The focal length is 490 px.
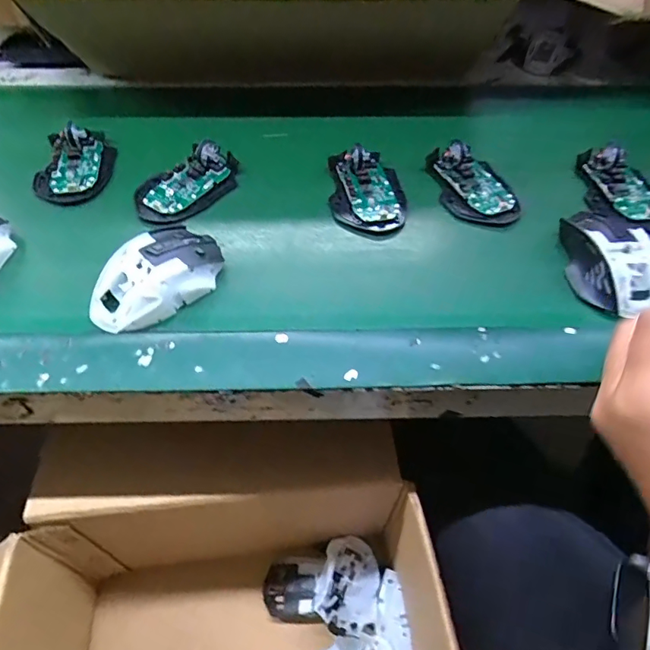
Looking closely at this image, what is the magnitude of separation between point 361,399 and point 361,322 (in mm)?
65

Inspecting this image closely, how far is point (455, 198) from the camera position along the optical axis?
49.1 centimetres

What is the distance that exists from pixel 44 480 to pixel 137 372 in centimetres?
17.7

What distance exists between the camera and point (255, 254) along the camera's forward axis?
0.44 metres

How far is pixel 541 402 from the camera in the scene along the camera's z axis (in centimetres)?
38.0

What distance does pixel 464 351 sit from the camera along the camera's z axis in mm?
379

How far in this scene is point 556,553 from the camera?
1.427 ft

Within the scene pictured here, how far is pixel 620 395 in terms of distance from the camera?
241 millimetres

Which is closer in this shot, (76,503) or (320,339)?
(320,339)

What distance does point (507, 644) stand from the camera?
406 mm

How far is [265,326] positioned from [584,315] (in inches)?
10.36

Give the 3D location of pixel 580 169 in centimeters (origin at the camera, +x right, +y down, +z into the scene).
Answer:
(27.5, -16.7, 52.5)

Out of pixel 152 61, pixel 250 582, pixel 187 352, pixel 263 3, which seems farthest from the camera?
pixel 152 61

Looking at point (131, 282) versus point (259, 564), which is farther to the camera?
point (259, 564)

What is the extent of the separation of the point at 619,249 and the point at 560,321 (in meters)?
0.08

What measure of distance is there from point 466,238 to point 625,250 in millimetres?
131

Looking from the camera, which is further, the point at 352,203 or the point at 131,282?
the point at 352,203

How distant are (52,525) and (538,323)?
1.512 feet

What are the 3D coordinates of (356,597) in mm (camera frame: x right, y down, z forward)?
(35, 304, 545)

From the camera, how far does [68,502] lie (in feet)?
1.44

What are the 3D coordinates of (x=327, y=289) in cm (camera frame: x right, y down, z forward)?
(0.2, -3.0, 41.9)

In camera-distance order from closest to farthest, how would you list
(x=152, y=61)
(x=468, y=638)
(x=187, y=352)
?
(x=187, y=352), (x=468, y=638), (x=152, y=61)

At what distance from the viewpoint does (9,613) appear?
1.312ft
